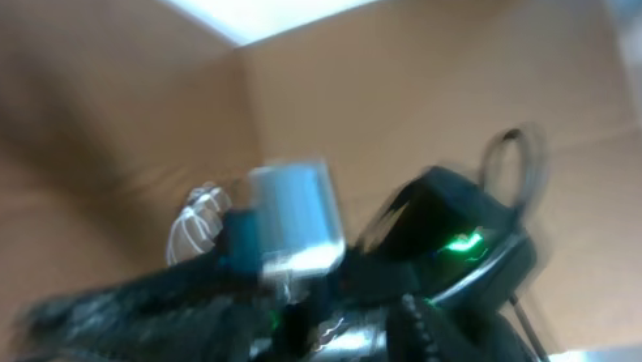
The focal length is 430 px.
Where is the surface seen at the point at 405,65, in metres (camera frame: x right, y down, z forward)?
(0.177, -0.242, 0.886)

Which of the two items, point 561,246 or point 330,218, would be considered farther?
point 561,246

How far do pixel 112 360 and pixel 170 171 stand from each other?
49.7 cm

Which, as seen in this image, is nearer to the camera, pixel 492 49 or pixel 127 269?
pixel 127 269

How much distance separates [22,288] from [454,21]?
0.836m

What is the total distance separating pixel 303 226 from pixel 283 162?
839 millimetres

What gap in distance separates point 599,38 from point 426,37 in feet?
1.063

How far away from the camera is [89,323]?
162 millimetres

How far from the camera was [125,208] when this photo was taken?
529 mm

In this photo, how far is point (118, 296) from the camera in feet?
0.553

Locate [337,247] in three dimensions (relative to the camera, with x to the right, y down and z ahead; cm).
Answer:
(0.5, 2.1, 13.7)

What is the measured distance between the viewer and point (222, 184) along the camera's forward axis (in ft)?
2.557

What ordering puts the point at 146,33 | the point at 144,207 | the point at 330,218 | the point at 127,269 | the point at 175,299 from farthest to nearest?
1. the point at 146,33
2. the point at 144,207
3. the point at 127,269
4. the point at 175,299
5. the point at 330,218

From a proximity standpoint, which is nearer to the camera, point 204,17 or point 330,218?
point 330,218

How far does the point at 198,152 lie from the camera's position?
726 mm

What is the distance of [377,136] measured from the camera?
91.1 centimetres

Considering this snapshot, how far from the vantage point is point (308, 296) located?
0.147 metres

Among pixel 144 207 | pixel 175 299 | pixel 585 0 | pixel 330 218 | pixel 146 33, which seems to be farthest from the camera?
pixel 585 0

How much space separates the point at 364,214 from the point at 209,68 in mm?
444

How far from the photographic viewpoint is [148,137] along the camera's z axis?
0.604 metres

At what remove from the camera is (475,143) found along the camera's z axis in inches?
33.85

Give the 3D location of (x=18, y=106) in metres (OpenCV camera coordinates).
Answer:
(-0.300, -0.074, 0.415)

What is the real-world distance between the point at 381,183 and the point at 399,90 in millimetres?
200
